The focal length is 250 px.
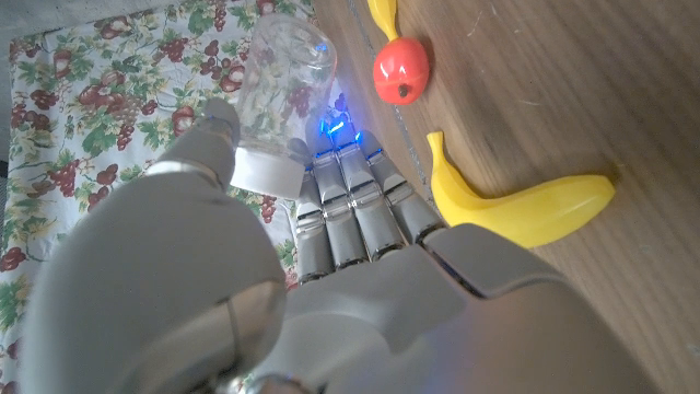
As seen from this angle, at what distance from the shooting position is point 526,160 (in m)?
0.17

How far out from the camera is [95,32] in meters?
0.73

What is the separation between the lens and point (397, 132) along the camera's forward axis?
0.38 m

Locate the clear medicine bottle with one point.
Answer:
(278, 93)

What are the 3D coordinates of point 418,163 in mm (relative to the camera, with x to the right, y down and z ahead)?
(101, -49, 334)

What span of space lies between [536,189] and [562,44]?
7.2 centimetres

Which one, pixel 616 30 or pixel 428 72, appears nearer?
pixel 616 30

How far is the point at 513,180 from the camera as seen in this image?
186mm

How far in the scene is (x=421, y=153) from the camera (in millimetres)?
318

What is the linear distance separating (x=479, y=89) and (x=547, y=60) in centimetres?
5.6

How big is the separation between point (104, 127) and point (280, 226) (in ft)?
1.73

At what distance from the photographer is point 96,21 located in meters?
0.75

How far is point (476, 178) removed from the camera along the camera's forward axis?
8.94 inches

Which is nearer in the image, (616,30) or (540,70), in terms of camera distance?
(616,30)

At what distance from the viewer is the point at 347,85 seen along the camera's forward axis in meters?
0.61

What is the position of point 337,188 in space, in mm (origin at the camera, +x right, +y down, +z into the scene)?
(-3, -6, 121)

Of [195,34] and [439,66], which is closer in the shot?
[439,66]

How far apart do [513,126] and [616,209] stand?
2.88 inches
